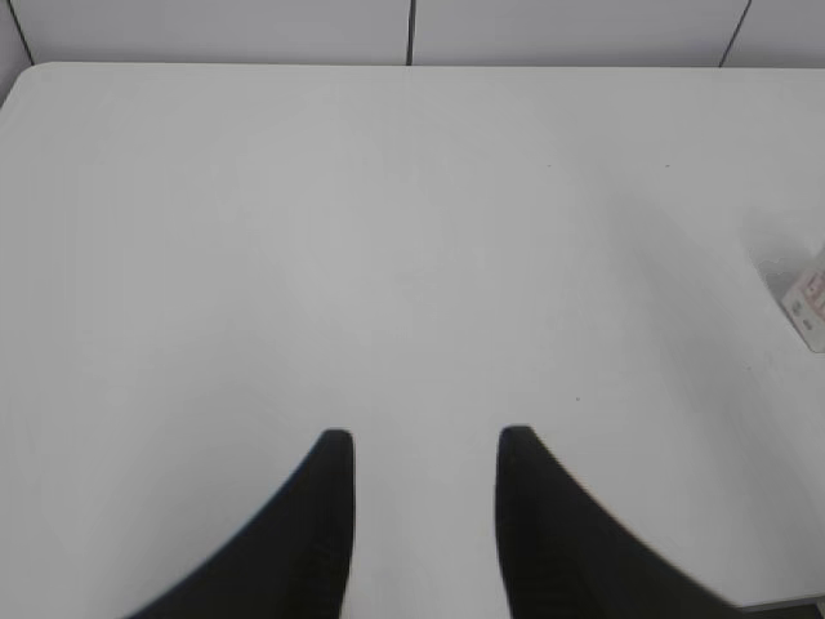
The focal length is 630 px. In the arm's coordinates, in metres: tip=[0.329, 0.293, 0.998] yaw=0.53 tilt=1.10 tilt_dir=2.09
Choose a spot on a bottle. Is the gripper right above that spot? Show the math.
Bottle: pixel (812, 301)
Where the gripper would land: below the picture
Offset right in the picture ≈ 0.277 m
Offset up in the picture ≈ 0.240 m
Picture right, in the arm's axes = (cos(yaw), sin(yaw)) = (cos(0.53), sin(0.53)) = (0.863, 0.506)
Picture up, in the arm's axes = (-sin(yaw), cos(yaw)) = (-0.506, 0.863)
Move = offset right × picture right + offset up × picture up = 0.277 × (0.863, 0.506) + 0.240 × (-0.506, 0.863) = (0.118, 0.347) m
Goal = tip + move = (0.329, 0.293) + (0.118, 0.347) = (0.447, 0.640) m
Length of the move = √(0.118² + 0.347²) = 0.367 m
Lined up (within 0.02 m)? 0.367 ≥ 0.02, so no
